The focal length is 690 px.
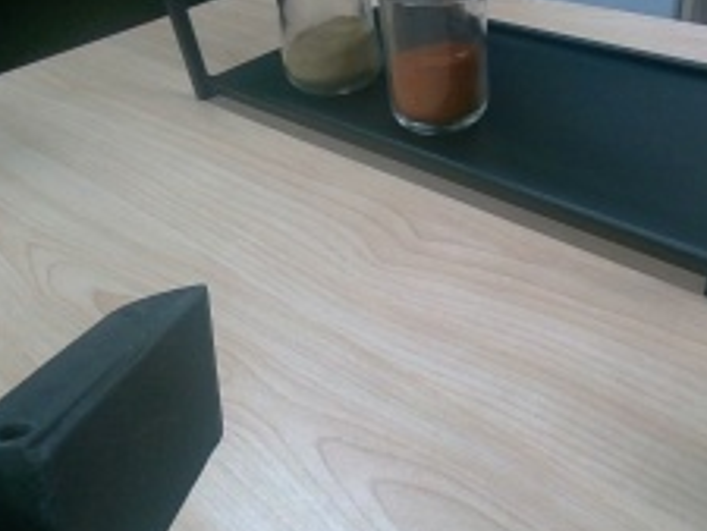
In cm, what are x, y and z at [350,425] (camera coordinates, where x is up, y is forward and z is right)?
(-5.9, 25.2, 0.0)

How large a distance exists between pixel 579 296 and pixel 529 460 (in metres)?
0.090

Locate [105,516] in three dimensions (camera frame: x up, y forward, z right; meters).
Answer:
(-0.025, 0.071, -0.024)

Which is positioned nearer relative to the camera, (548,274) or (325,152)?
(548,274)

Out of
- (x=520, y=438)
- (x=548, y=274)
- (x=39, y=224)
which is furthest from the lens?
(x=39, y=224)

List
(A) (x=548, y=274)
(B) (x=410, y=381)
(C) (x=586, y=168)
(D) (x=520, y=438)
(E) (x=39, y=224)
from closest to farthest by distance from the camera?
(D) (x=520, y=438)
(B) (x=410, y=381)
(A) (x=548, y=274)
(C) (x=586, y=168)
(E) (x=39, y=224)

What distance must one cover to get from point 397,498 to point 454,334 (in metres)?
0.079

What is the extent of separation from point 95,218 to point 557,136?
0.265 meters

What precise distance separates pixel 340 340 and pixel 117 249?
14.9 cm

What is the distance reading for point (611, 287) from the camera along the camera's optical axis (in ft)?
0.940

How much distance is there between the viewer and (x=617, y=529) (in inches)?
7.83

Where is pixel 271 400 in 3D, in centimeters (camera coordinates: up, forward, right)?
(-5.2, 26.9, -3.0)

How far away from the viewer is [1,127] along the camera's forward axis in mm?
537

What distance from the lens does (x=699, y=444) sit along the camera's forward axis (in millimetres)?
217

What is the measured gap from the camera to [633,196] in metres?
0.327

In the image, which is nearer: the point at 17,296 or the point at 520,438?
the point at 520,438

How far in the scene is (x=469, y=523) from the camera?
0.211 m

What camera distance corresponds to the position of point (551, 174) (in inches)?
13.96

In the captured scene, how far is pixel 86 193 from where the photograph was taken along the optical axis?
0.432 meters

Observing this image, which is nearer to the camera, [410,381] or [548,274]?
[410,381]

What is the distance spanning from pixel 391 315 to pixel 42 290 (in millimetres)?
176

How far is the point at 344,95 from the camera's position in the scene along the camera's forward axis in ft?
1.519

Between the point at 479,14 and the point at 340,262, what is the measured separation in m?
0.157
